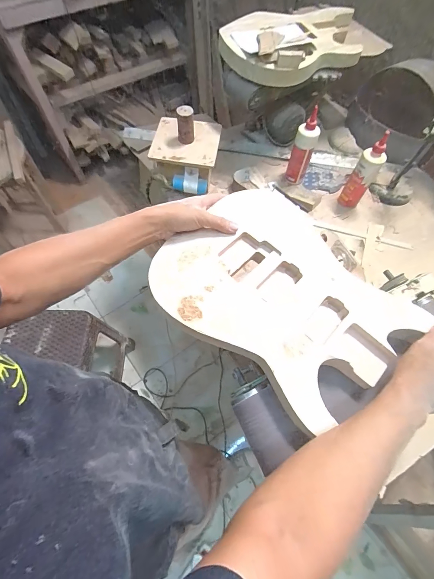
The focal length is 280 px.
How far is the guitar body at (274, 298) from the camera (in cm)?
45.3
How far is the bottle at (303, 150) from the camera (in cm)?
92.0
